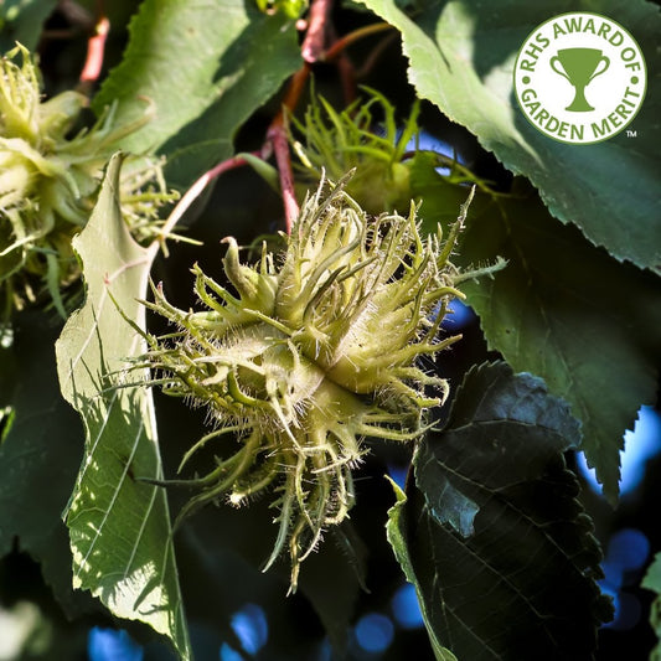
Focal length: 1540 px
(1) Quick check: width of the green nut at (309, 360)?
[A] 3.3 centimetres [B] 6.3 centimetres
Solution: [B]
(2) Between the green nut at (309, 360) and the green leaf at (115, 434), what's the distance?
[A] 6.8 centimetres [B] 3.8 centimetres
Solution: [B]
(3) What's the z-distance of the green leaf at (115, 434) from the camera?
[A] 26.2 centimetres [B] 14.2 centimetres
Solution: [A]
